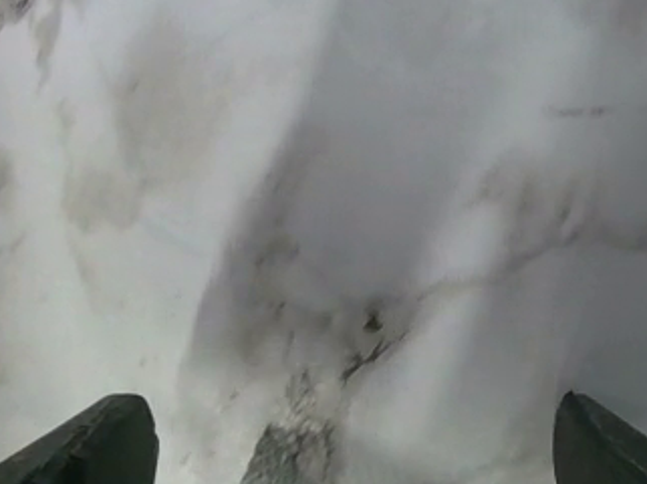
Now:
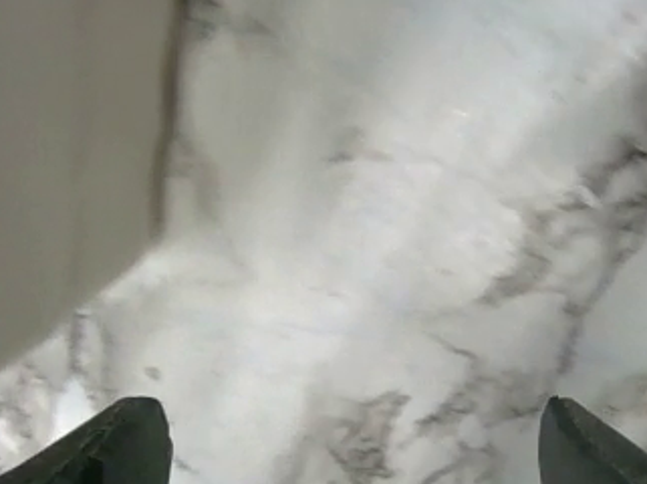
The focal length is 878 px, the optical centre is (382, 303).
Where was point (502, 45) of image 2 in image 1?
hidden
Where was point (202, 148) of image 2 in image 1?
out of view
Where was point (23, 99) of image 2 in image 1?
out of view
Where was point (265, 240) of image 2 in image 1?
out of view
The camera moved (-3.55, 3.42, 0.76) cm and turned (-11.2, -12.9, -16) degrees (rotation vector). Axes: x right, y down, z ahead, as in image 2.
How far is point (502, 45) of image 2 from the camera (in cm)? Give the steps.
Same point in image 1: hidden, so can't triangulate
Depth ≈ 17.7 cm
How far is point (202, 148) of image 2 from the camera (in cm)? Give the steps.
Same point in image 1: out of view, so can't triangulate
Depth ≈ 23.6 cm
